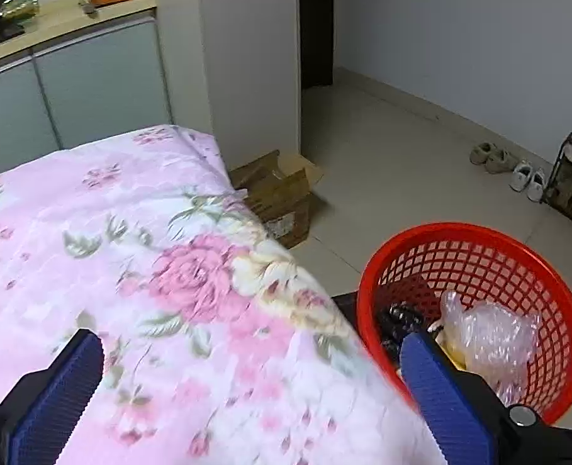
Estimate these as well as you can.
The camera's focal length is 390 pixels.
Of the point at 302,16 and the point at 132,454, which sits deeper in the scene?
The point at 302,16
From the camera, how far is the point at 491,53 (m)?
About 1.56 m
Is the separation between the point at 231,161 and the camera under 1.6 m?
Yep
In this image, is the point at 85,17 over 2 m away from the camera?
Nope
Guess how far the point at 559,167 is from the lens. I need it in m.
About 1.36 m
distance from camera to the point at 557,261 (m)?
About 1.21 m
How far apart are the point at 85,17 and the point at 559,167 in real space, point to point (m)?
About 1.83 m
